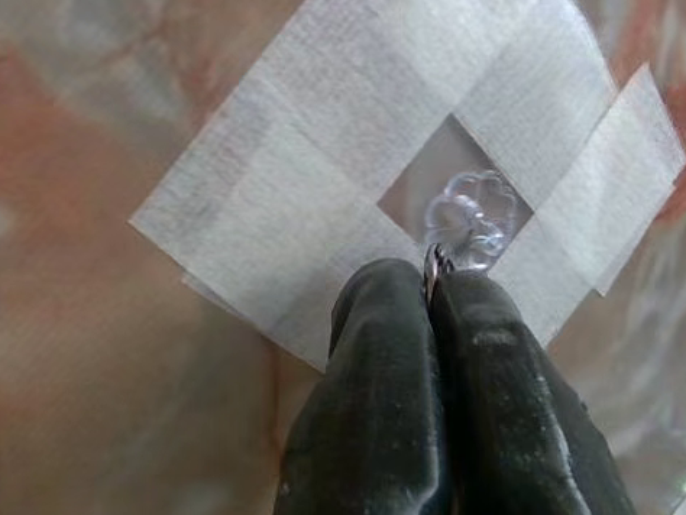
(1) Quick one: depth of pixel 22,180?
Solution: ~9.0 centimetres
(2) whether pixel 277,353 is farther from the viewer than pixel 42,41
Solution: yes
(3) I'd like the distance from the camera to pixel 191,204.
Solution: ~10.0 centimetres
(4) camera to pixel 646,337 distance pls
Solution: ~16.8 centimetres
